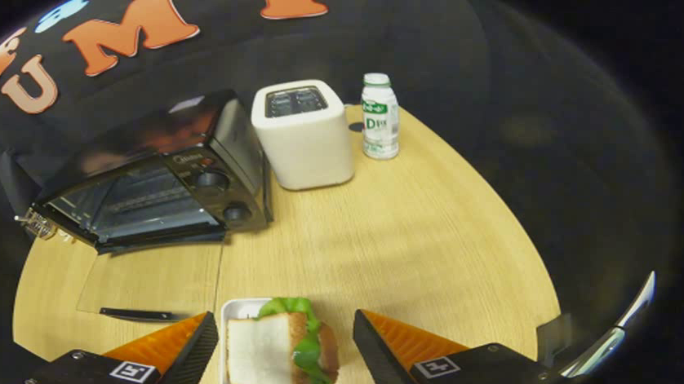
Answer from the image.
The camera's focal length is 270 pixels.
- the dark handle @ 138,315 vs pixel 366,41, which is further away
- Pixel 366,41 is deeper.
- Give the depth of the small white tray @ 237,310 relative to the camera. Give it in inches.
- Around 11.1 inches.
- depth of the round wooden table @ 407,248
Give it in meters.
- Its depth is about 0.347 meters.
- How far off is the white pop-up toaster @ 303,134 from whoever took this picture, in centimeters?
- I'd estimate 35.0 centimeters.
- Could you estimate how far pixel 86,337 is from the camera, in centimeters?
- 22.2 centimeters from the camera.
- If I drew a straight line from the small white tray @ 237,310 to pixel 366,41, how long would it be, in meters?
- The distance is about 0.718 meters.
